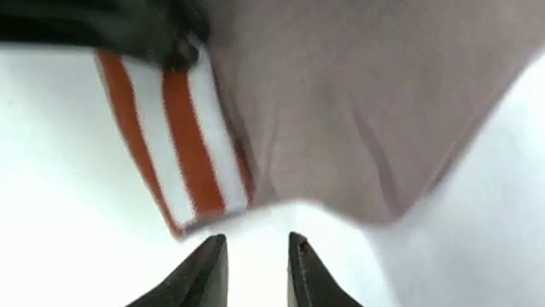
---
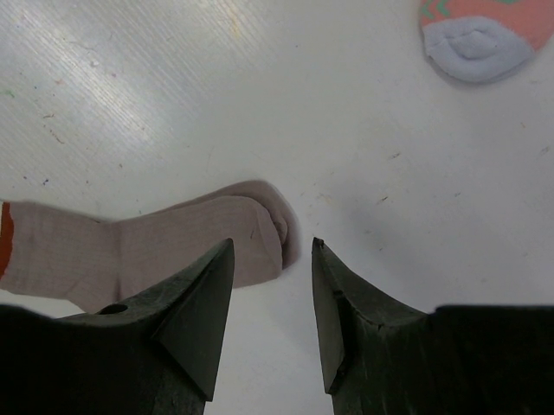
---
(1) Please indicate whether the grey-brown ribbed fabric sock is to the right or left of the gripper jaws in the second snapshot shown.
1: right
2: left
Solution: 2: left
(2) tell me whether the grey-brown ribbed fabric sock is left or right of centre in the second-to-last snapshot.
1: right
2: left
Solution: 1: right
